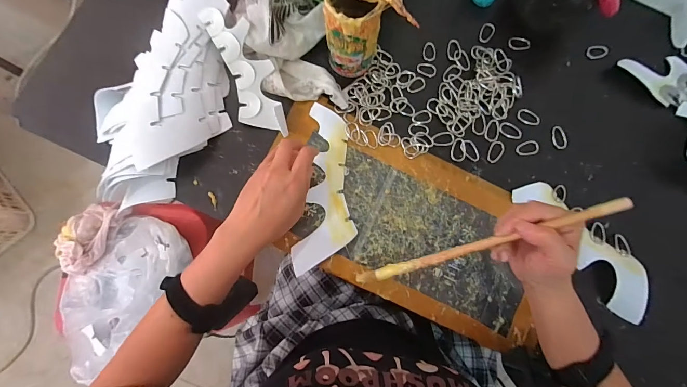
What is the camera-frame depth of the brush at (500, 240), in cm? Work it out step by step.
Edges: (355, 279), (632, 201)
Actual size parallel to the image plane ≈ 30.0 cm
Size in pixels = √((632 - 355)² + (279 - 201)²) = 288 px
Focal length ≈ 330 px
Depth = focal length · actual size / size in pixels = 330 · 30.0 / 288 = 34.4 cm
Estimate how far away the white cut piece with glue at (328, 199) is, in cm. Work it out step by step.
Edges: (325, 106), (302, 274)
Actual size parallel to the image plane ≈ 23.1 cm
Size in pixels = √((325 - 302)² + (274 - 106)²) = 170 px
Depth = focal length · actual size / size in pixels = 330 · 23.1 / 170 = 44.8 cm
